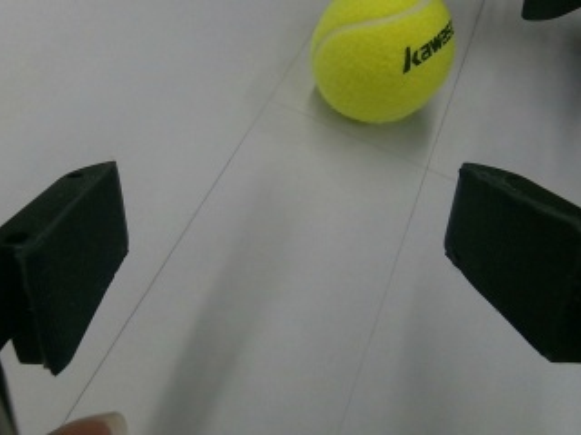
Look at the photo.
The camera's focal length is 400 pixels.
**Question:** Distance to the spot at (x=467, y=129) exceeds distance to the spot at (x=167, y=162) by how much? Give it in metres.
**Answer:** Around 0.043 m.

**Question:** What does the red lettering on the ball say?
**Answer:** The lettering on the ball is black, not red, and the visible part reads "kawas".

**Question:** Report the point-to-point distance between the spot at (x=253, y=247) and the spot at (x=313, y=116). Give it in metres.
**Answer:** Around 0.085 m.

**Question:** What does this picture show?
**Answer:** A yellow tennis ball sits on a pale surface with thin lines, with two dark gripper fingers at the sides and a fingertip at the bottom edge.

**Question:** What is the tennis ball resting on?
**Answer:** A pale, lined surface

**Question:** Is the gap between the camera and the ball at (x=384, y=57) smaller than 0.37 m?
**Answer:** Yes.

**Question:** Tell me the distance between the ball at (x=384, y=57) and the spot at (x=467, y=129). Give it in metres.
**Answer:** Around 0.089 m.

